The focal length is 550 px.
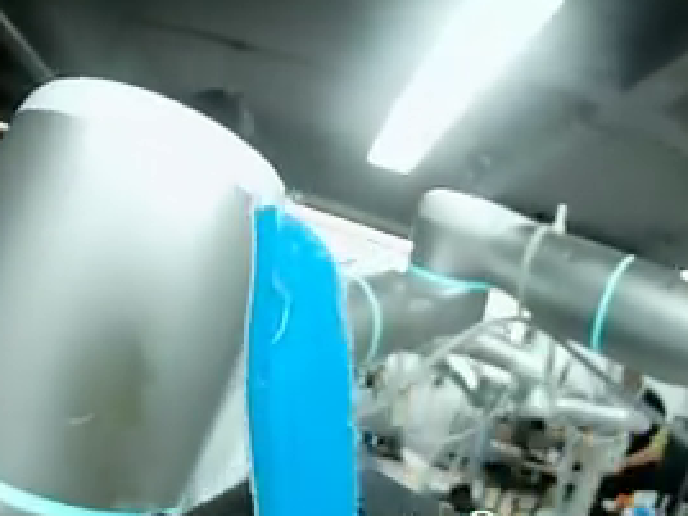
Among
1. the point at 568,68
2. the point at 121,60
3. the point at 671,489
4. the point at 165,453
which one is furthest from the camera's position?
the point at 121,60

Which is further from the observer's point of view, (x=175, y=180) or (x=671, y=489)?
(x=671, y=489)

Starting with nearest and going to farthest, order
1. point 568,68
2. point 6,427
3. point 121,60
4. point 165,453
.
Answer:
point 6,427 < point 165,453 < point 568,68 < point 121,60

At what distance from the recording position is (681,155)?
2.957 meters

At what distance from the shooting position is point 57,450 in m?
0.114

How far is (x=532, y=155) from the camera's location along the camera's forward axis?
3603mm

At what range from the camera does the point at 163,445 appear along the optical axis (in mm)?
133

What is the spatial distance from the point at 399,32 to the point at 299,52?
740 millimetres

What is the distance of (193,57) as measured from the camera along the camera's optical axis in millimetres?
3592

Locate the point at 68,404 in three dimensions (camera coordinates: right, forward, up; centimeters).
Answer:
(-6.7, 11.7, -3.5)

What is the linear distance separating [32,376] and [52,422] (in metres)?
0.012

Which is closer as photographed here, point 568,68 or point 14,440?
point 14,440

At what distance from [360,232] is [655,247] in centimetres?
265.1

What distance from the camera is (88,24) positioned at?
3.344 meters

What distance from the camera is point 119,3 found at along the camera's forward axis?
3.127 m

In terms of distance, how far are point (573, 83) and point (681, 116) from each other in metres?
0.681

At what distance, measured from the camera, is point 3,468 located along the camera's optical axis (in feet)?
0.353

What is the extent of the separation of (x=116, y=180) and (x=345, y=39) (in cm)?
314.8

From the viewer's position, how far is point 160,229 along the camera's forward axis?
0.426ft

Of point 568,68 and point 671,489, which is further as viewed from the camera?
point 568,68

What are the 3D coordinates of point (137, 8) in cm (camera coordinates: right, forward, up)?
(-135.7, 316.7, 167.7)

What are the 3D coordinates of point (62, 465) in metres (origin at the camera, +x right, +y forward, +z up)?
(-0.069, 0.114, -0.051)

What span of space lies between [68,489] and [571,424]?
1914mm
